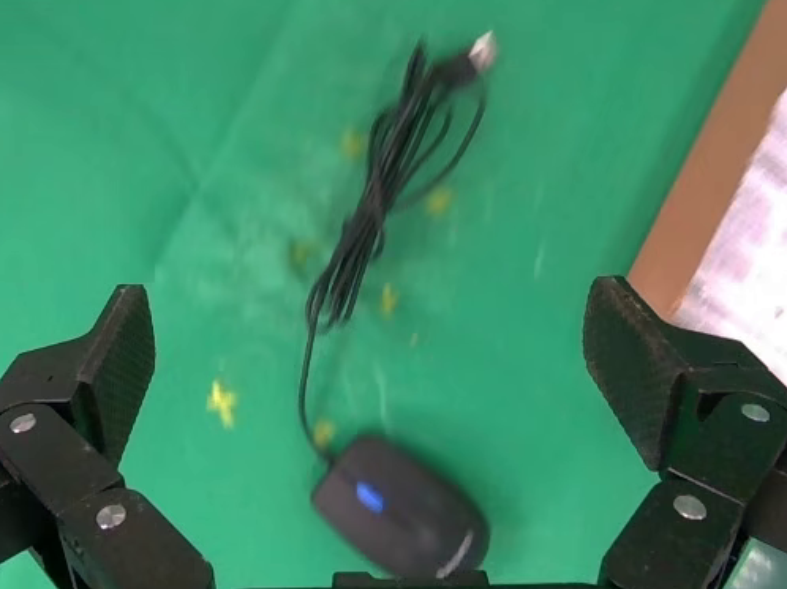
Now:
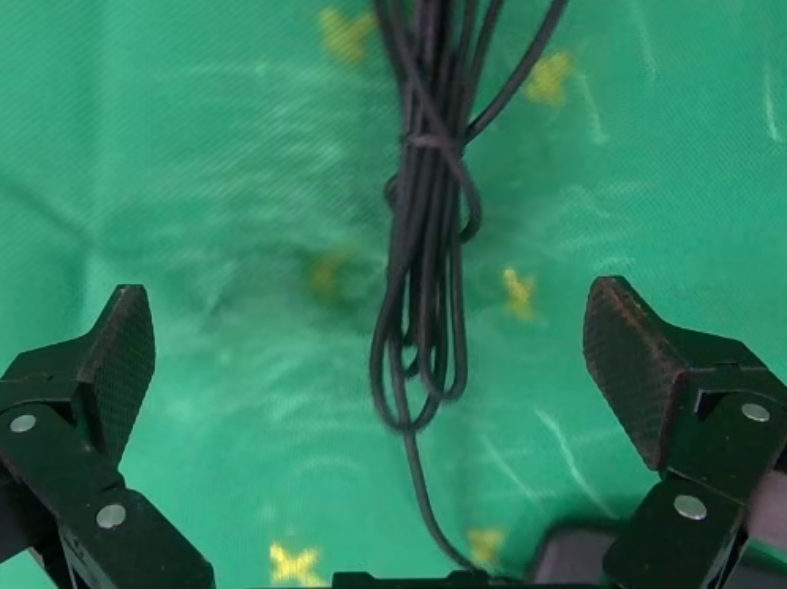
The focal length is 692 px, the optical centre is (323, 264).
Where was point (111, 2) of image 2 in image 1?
[254, 89]
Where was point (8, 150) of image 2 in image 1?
[180, 134]
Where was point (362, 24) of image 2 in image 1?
[362, 141]
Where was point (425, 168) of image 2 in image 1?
[365, 218]
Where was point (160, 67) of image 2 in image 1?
[263, 125]
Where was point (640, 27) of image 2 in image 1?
[488, 196]
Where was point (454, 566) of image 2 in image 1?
[302, 439]
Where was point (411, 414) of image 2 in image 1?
[312, 342]
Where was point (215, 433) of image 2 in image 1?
[213, 310]
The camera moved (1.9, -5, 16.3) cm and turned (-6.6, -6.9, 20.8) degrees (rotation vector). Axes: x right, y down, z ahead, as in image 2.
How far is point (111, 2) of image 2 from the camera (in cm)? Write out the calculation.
Same point in image 1: (254, 89)
Lens distortion: small
Corrected for the turn = (254, 89) rotated by (6.6, 6.9, -20.8) degrees = (261, 27)
Parallax in x = 261 - 111 = 150 px
Pixels from centre = 261 - 323 = -62 px
Depth = (focal length × move right - pixels from centre × move ahead) / parallax = (692 × 1.9 - (-62) × 16.3) / 150 = (1314.8 - (-1010.6)) / 150 = 2325.4 / 150 = 15.5 cm
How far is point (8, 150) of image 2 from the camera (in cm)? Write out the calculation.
Same point in image 1: (180, 134)
Lens distortion: small
Corrected for the turn = (180, 134) rotated by (6.6, 6.9, -20.8) degrees = (210, 100)
Parallax in x = 210 - 8 = 202 px
Pixels from centre = 210 - 323 = -113 px
Depth = (focal length × move right - pixels from centre × move ahead) / parallax = (692 × 1.9 - (-113) × 16.3) / 202 = (1314.8 - (-1841.9)) / 202 = 3156.7 / 202 = 15.6 cm
